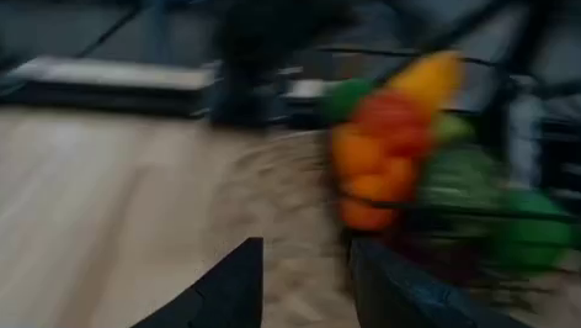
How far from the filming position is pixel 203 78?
0.699 meters

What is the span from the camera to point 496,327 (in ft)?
0.199

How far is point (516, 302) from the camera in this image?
34.6cm

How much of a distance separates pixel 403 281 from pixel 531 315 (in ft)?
1.098

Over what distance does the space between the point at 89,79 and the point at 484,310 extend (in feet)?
2.280

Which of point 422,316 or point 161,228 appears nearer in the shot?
point 422,316

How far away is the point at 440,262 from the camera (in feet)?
1.013

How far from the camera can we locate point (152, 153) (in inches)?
19.89

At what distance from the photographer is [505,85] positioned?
559 millimetres

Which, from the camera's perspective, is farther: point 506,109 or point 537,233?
point 506,109

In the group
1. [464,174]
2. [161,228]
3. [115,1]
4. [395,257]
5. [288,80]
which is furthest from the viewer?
[115,1]

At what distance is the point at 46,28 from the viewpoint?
3274 millimetres

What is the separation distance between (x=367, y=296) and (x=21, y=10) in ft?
14.790

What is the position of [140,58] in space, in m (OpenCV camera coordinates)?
(-1.104, -0.774, 2.944)

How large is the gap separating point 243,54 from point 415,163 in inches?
11.74

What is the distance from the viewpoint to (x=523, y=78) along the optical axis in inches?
21.45

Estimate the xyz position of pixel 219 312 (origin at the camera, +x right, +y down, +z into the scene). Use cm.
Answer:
(-1.2, 2.4, 6.3)

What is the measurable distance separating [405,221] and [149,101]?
435 mm

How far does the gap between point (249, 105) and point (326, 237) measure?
0.849 feet

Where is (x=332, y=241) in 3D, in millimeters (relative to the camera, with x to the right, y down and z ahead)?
(41, 75, 386)

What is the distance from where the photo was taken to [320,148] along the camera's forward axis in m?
0.523

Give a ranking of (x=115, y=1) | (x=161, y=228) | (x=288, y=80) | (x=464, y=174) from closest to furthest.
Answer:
(x=464, y=174) < (x=161, y=228) < (x=288, y=80) < (x=115, y=1)

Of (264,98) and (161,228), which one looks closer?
(161,228)
